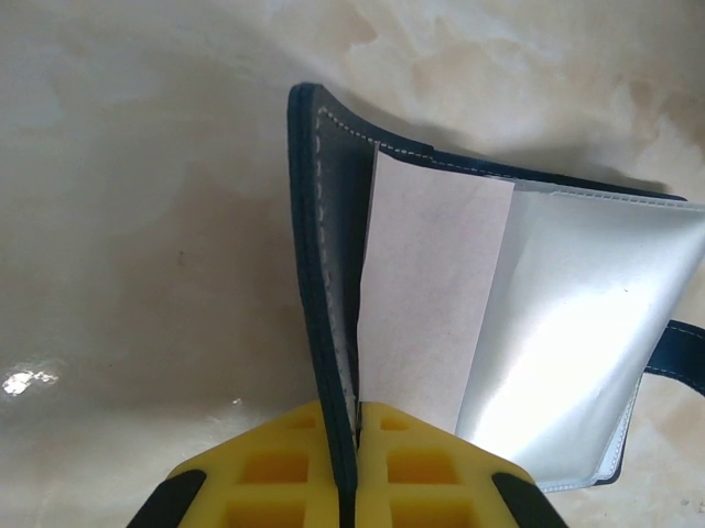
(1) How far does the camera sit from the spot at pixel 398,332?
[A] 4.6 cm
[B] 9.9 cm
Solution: B
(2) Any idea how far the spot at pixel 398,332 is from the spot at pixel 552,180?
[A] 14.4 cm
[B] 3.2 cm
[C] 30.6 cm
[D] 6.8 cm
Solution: D
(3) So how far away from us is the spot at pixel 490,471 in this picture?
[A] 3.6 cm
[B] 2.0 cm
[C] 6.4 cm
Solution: C
